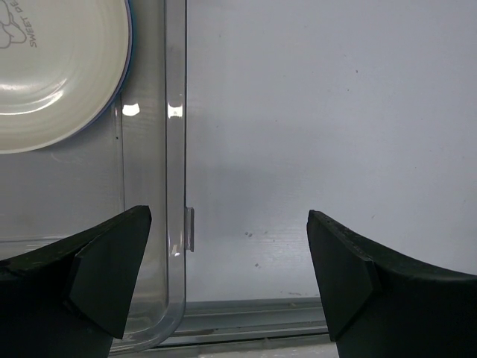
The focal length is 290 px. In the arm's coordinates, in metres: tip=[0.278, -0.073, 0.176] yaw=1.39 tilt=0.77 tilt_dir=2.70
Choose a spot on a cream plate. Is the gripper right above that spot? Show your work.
Cream plate: at (53, 67)
Where the gripper would land: (195, 174)
Error right in the picture ≈ -0.126 m
Error up in the picture ≈ 0.101 m
Picture right, in the arm's axes = (cos(yaw), sin(yaw)) = (cos(1.39), sin(1.39)) = (0.180, 0.984)
Picture up, in the arm's axes = (-sin(yaw), cos(yaw)) = (-0.984, 0.180)
Move = error right × picture right + error up × picture up = -0.126 × (0.180, 0.984) + 0.101 × (-0.984, 0.180) = (-0.122, -0.106) m
Goal = tip + move = (0.278, -0.073) + (-0.122, -0.106) = (0.156, -0.179) m
Distance to move = √((-0.122)² + (-0.106)²) = 0.162 m
Lined up (within 0.02 m)? 0.162 ≥ 0.02, so no
